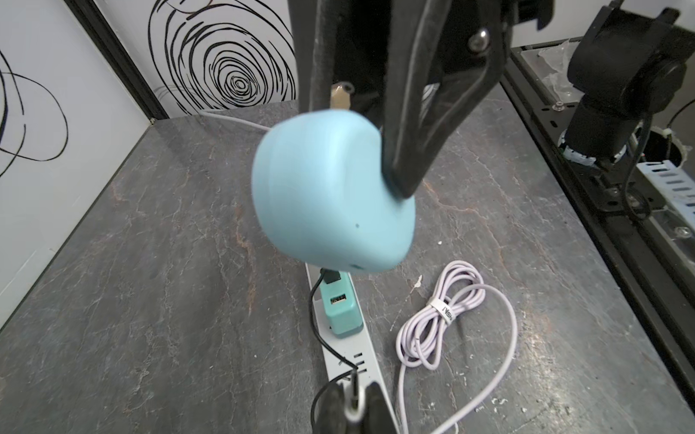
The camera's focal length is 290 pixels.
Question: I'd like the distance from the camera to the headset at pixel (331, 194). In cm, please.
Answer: About 6.4 cm

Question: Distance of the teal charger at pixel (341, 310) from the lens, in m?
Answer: About 0.223 m

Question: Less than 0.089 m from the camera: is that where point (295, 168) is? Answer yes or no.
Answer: Yes

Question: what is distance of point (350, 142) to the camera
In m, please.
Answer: About 0.068 m

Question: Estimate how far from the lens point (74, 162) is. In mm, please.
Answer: About 507 mm

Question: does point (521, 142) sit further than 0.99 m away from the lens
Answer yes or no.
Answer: No

